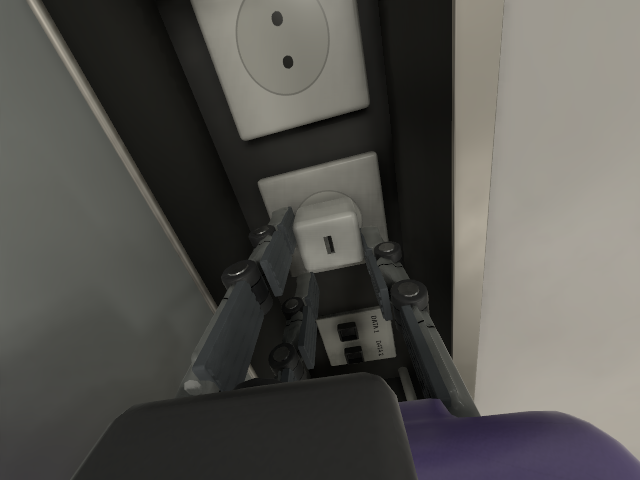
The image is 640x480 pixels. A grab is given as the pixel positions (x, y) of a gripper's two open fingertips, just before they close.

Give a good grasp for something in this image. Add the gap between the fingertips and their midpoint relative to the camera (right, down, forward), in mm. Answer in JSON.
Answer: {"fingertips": [[334, 356], [373, 350]], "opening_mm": 40, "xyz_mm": [35, 116, 243]}

